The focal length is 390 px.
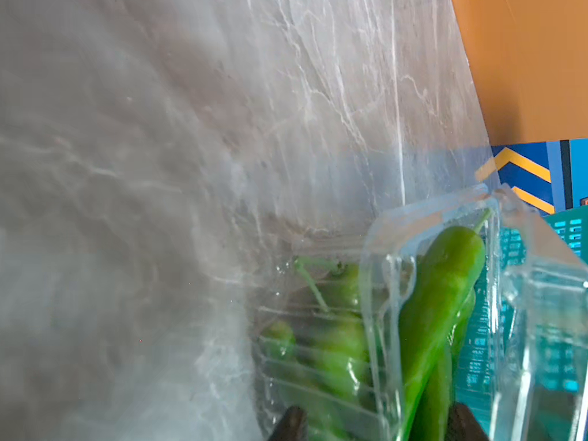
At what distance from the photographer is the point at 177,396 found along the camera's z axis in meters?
0.118

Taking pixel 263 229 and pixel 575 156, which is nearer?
pixel 263 229

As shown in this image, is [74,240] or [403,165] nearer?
[74,240]

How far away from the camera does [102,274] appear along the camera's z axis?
0.338ft

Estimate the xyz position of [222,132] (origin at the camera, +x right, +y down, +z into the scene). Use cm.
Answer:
(-2.1, -2.6, 12.8)

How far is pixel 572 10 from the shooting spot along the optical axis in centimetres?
29.0

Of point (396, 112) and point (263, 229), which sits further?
point (396, 112)

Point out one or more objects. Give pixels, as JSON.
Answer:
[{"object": "small green peppers", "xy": [337, 362]}]

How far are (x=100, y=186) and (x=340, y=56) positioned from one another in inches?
4.58

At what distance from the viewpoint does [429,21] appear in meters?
0.261

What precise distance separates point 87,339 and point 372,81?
0.522 feet

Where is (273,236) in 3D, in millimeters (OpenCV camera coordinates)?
(-6, 5, 144)

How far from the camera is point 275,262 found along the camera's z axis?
0.479 feet

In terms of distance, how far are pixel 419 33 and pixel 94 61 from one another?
8.38 inches

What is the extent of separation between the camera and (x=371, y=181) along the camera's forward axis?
0.198 metres

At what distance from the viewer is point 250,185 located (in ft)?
0.446

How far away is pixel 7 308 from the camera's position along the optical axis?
9.1cm

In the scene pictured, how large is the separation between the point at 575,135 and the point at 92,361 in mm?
473
